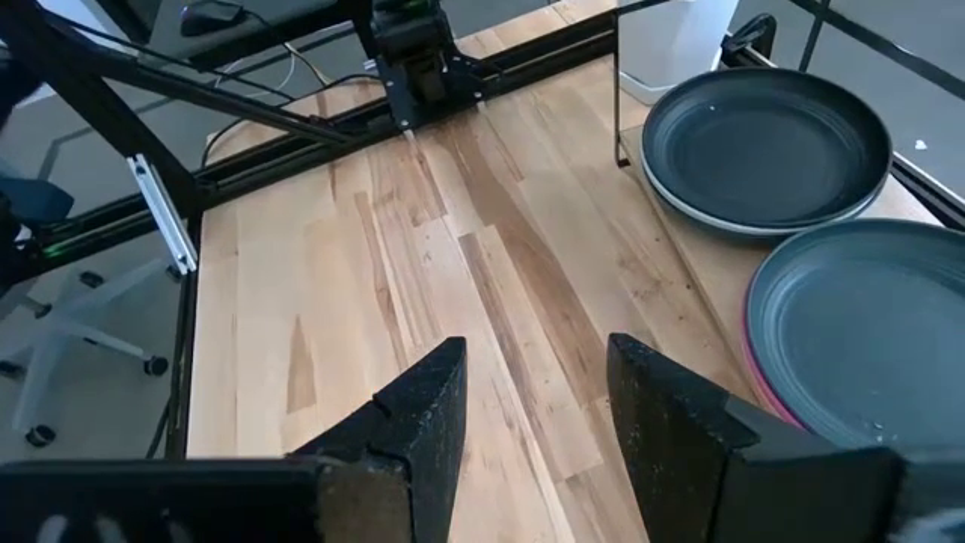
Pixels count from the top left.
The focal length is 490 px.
What horizontal-and-vertical displacement aligns the gripper with the dark plate @ [769, 144] in cm?
right: 25, up: 1
Along the approach direction, how far must the gripper still advance to reach the dark plate @ [769, 144] in cm? Number only.
37
